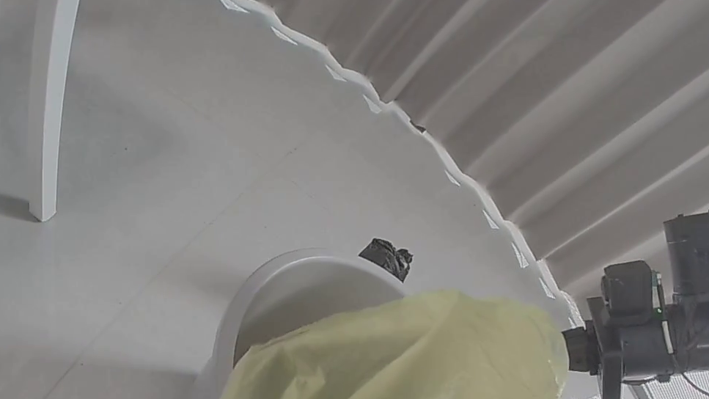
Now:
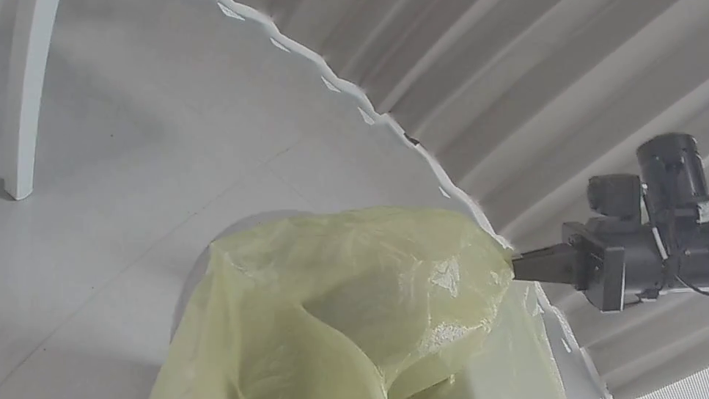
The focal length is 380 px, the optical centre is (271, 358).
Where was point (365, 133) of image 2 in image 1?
[371, 123]
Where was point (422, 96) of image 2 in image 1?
[428, 84]
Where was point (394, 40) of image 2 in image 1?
[398, 28]
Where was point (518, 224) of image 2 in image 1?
[526, 209]
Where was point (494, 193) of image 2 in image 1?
[502, 179]
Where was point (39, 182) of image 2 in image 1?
[62, 202]
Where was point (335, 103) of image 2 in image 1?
[340, 93]
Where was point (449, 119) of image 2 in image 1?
[455, 105]
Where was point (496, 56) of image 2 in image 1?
[501, 41]
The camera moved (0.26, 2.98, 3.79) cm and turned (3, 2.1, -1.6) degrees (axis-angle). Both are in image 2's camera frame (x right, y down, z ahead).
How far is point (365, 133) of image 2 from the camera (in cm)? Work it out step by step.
Same point in image 1: (371, 123)
Lens distortion: too large to triangulate
Depth ≈ 100.0 cm
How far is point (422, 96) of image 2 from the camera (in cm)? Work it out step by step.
Same point in image 1: (428, 84)
Lens distortion: too large to triangulate
Depth ≈ 102.3 cm
